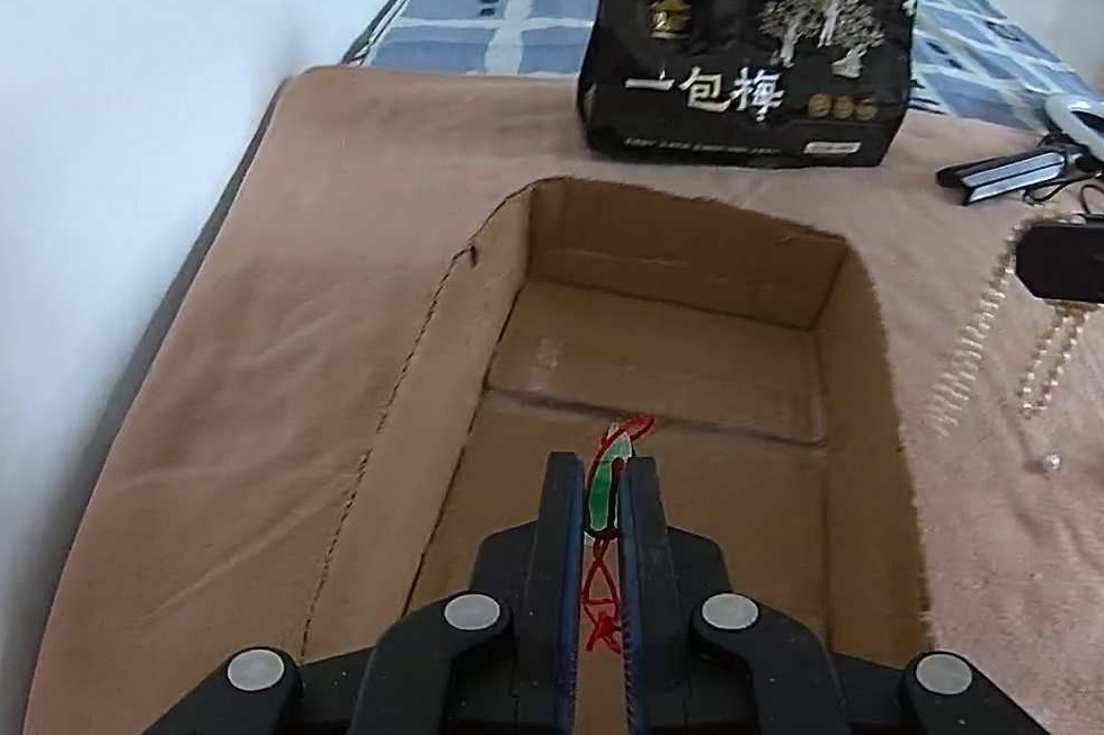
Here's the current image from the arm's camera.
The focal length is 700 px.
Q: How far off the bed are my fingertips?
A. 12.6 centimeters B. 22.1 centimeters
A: A.
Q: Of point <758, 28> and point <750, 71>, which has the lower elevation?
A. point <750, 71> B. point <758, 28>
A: A.
